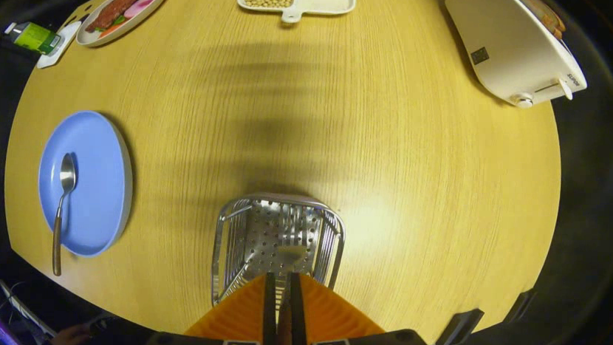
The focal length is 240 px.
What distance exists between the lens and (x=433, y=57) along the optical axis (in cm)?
25.6

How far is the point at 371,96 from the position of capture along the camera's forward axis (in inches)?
9.78

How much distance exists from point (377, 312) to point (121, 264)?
33.2 centimetres

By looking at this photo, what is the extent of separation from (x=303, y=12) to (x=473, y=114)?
26.0cm

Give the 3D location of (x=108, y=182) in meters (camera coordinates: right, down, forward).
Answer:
(-0.242, 0.010, 0.225)

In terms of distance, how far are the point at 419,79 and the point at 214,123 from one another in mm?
246

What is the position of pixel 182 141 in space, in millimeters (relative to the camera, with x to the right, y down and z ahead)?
(-134, -41, 238)

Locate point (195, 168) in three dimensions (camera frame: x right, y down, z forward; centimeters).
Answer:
(-11.7, -0.6, 23.7)

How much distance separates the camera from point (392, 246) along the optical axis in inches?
9.36

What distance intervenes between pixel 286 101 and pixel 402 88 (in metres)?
0.14

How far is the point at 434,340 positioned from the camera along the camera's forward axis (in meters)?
0.23

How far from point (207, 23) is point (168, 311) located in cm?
44.9

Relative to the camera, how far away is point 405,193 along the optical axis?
0.794ft

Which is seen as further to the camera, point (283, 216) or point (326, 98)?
point (326, 98)

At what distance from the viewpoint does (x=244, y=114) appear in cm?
24.3

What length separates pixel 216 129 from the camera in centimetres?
24.1

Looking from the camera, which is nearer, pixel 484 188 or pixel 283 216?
pixel 283 216

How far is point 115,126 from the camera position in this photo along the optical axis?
8.57 inches

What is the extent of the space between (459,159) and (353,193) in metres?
0.14

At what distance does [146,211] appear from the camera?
0.759ft
